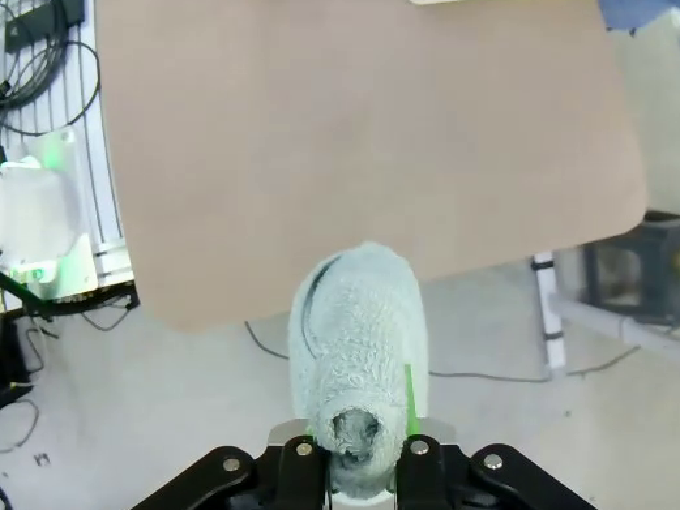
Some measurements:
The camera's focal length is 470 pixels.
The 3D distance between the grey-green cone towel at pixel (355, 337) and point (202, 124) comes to 40 cm.
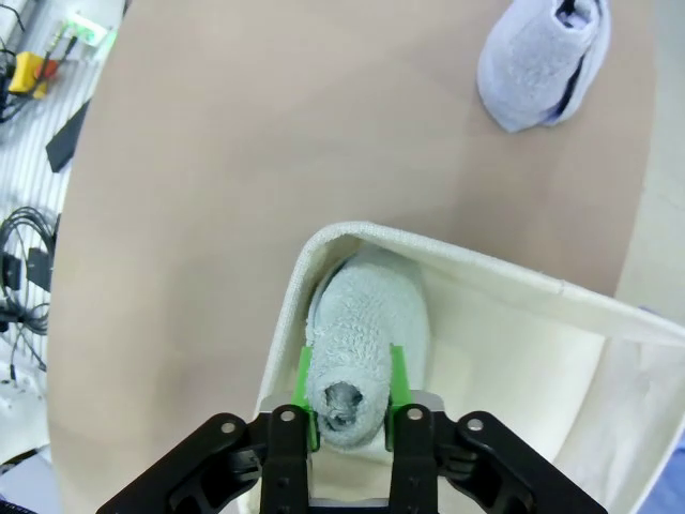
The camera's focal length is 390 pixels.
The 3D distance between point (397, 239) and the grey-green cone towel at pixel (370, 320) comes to 6 cm.
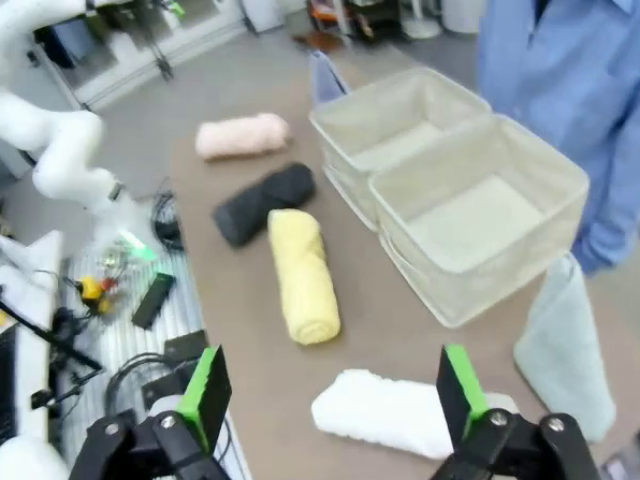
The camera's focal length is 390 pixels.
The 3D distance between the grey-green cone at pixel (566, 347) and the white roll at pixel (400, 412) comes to 21 cm.
